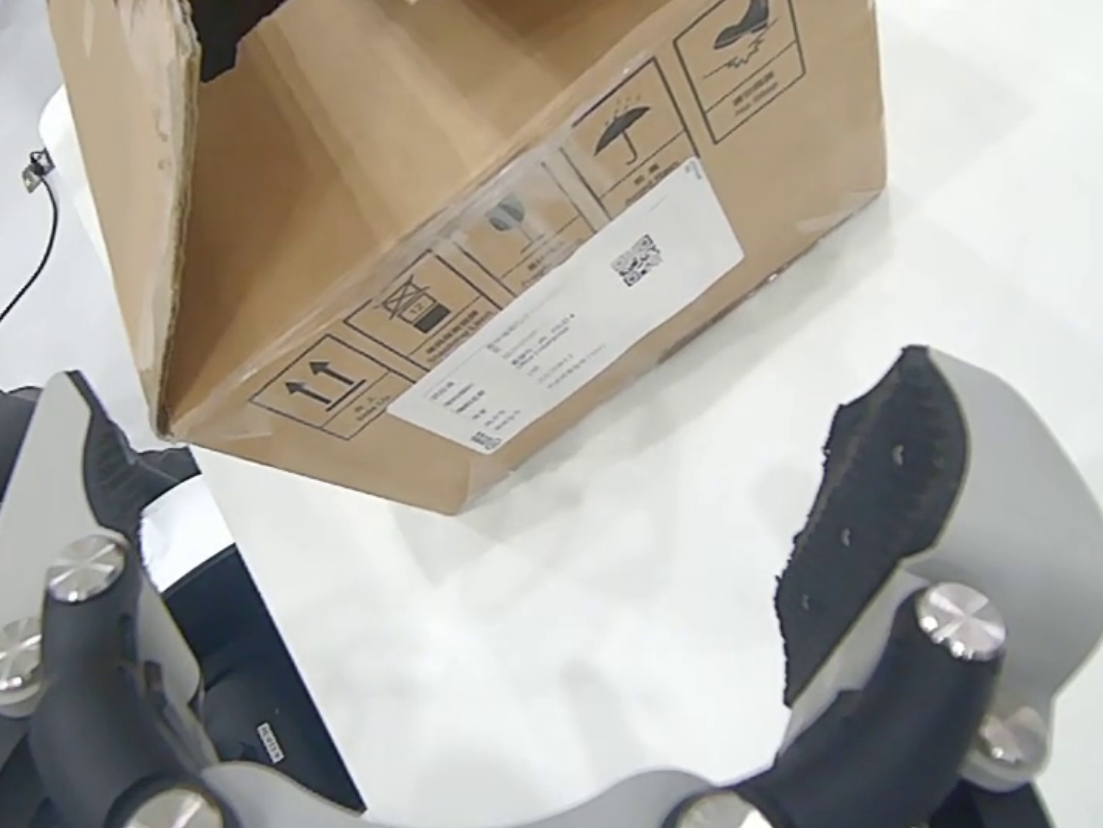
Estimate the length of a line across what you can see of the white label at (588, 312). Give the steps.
True size: about 13.0 cm
Edge pixels: (439, 434), (719, 206)
Size in pixels = sqrt((719 - 439)^2 + (434 - 206)^2) = 361 px
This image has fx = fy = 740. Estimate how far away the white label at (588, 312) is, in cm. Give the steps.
Distance = focal length * true size / size in pixels = 740 * 13.0 / 361 = 26.6 cm
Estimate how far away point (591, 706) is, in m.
0.286
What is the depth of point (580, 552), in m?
0.310
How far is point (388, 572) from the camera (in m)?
0.352
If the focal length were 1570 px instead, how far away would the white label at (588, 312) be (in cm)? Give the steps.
Distance = focal length * true size / size in pixels = 1570 * 13.0 / 361 = 56.5 cm
